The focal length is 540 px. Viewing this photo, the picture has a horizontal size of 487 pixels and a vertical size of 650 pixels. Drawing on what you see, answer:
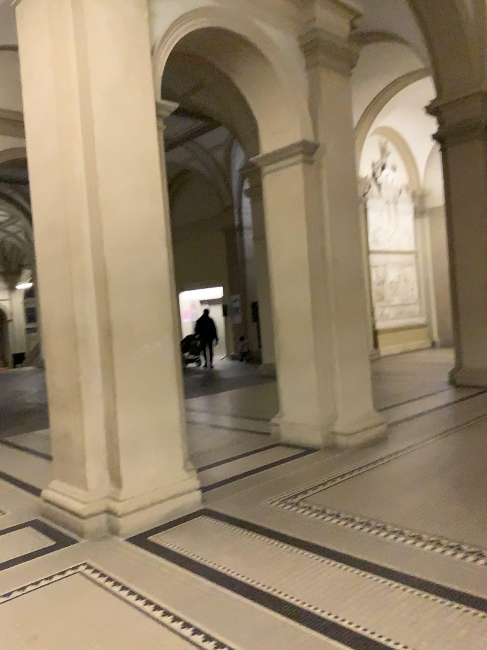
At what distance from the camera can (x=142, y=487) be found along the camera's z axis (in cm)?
383

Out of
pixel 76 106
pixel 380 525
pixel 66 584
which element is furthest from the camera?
pixel 76 106

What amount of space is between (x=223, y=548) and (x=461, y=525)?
1481mm

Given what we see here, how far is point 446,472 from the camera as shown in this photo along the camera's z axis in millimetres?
4301

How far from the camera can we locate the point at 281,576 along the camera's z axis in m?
2.85

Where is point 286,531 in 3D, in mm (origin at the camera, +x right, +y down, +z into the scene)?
(280, 1348, 3424)

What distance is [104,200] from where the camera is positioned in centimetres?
376

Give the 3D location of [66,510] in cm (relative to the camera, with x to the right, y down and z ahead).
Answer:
(-131, 143, 401)

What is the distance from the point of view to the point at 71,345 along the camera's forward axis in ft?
12.9

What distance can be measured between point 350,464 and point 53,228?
10.2ft

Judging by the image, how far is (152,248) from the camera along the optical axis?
157 inches

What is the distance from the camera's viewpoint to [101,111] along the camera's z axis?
3760 mm

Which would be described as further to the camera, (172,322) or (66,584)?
(172,322)

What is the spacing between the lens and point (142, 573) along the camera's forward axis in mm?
3020

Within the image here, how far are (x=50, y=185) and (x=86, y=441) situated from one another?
73.2 inches

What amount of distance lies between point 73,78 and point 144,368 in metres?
2.10

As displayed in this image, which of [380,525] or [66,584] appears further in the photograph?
[380,525]

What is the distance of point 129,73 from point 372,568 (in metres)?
3.62

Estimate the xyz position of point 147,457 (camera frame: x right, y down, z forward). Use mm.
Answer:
(-682, 995, 3865)

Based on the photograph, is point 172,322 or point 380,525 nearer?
point 380,525

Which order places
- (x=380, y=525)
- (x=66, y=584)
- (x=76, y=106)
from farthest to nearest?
1. (x=76, y=106)
2. (x=380, y=525)
3. (x=66, y=584)

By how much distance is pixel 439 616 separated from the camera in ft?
7.87

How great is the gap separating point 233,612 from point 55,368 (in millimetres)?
2187
